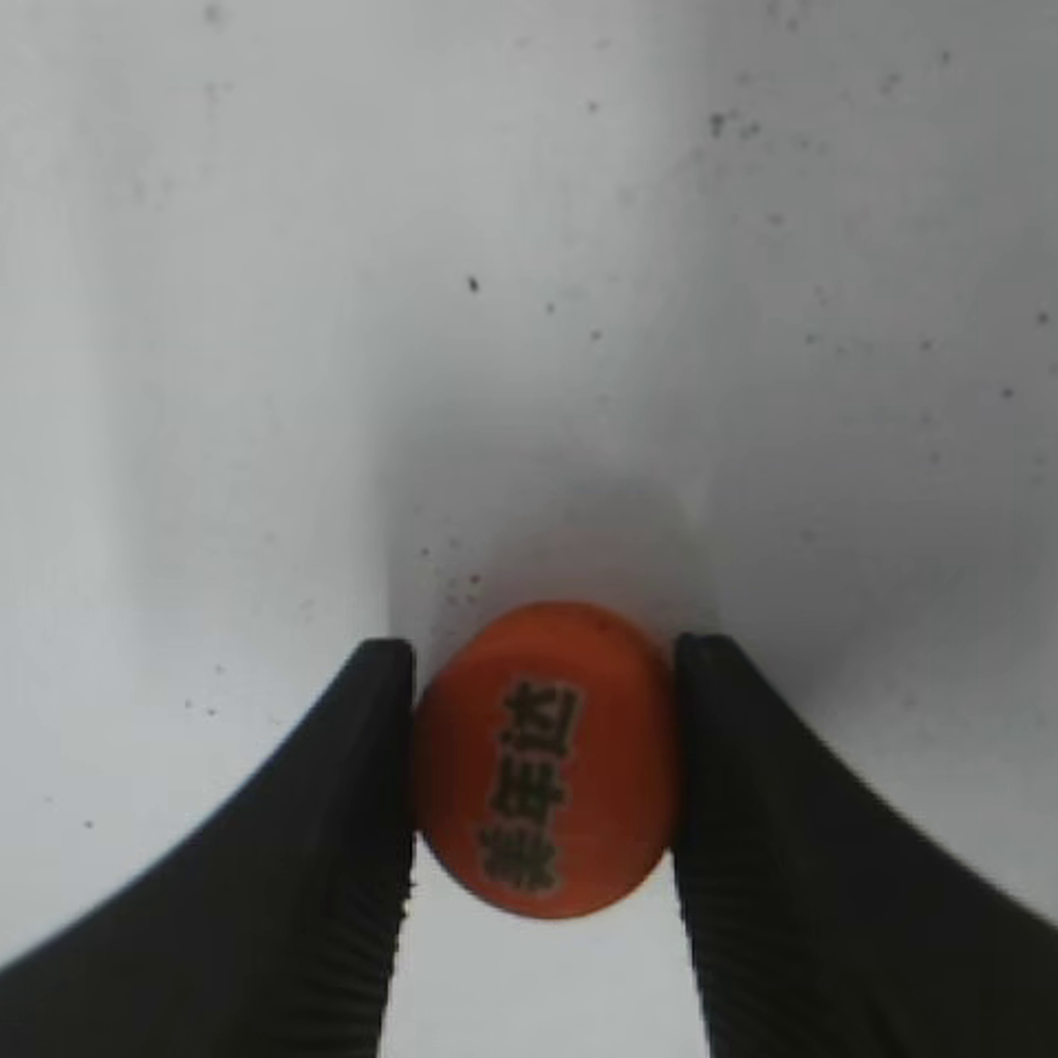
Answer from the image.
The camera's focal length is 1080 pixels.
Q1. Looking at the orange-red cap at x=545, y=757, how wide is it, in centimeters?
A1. Something like 2.6 centimeters.

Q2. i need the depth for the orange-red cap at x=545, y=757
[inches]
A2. Looks like 4.2 inches.

